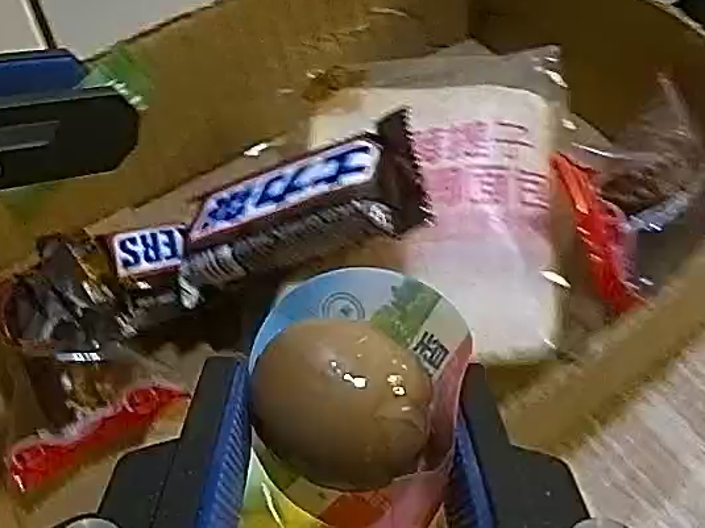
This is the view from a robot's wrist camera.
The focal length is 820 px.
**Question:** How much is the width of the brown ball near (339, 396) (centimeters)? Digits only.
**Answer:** 2.6

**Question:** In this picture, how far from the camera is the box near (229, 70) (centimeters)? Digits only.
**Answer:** 29.0

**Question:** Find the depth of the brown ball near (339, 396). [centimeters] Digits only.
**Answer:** 10.8

